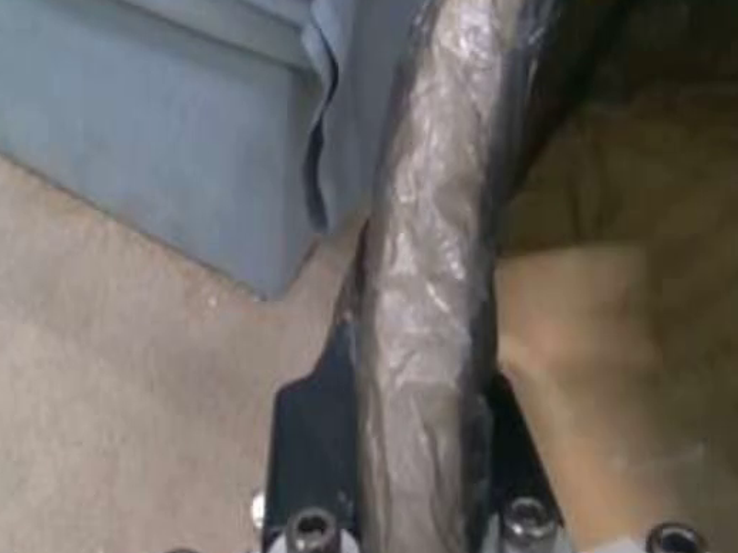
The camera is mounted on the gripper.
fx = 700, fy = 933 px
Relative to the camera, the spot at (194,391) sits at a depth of 53 cm.
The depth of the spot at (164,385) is 53 cm.
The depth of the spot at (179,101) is 50 cm.
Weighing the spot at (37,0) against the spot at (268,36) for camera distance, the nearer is the spot at (268,36).
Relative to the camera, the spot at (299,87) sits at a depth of 45 cm.
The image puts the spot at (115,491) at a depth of 48 cm.
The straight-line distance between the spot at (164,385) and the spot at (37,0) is 23 cm.
